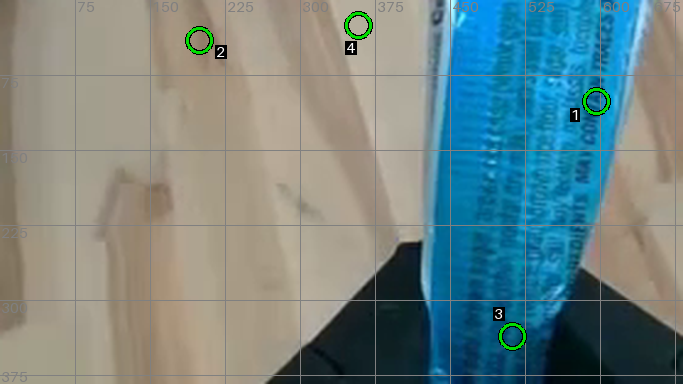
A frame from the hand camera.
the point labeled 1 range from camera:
80 mm
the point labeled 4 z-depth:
356 mm
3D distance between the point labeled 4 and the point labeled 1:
284 mm
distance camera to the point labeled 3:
85 mm
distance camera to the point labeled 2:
385 mm
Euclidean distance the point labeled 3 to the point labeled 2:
324 mm
